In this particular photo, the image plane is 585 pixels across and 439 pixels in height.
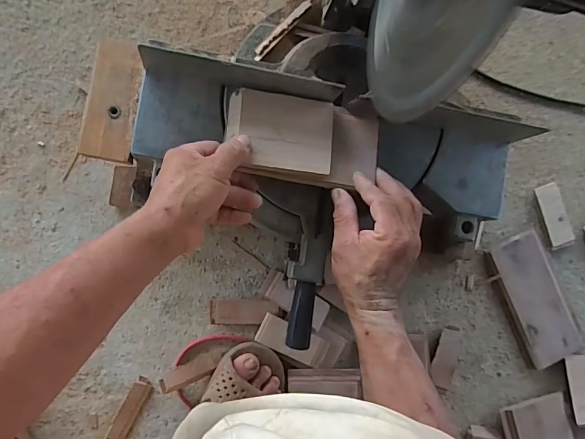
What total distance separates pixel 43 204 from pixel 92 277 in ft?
0.97

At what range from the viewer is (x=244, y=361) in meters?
0.53

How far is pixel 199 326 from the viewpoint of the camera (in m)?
0.55

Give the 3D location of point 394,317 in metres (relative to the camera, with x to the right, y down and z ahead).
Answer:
(0.103, 0.100, 0.424)

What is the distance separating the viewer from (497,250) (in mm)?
628

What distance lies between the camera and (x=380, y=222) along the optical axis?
1.341ft

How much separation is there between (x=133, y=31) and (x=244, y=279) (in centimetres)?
37.9

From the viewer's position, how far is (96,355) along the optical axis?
517 millimetres

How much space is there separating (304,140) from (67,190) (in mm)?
331

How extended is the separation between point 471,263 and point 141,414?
530 mm

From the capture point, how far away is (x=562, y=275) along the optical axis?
67.4 centimetres

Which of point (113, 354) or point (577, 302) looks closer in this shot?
point (113, 354)

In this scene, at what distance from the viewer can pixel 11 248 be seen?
1.642 feet

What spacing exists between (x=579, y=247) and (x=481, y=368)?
245 millimetres

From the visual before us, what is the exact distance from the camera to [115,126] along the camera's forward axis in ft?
1.43

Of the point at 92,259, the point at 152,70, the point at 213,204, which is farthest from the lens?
the point at 152,70

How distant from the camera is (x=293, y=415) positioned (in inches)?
10.79

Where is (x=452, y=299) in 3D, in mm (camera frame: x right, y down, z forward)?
(238, 120, 630)

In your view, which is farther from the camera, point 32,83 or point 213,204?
point 32,83

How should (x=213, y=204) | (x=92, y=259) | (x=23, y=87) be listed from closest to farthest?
1. (x=92, y=259)
2. (x=213, y=204)
3. (x=23, y=87)

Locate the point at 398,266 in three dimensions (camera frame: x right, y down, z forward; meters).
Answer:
(0.104, 0.047, 0.411)

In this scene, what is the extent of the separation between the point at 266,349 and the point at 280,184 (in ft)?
0.76

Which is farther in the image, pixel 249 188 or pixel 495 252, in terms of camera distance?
pixel 495 252
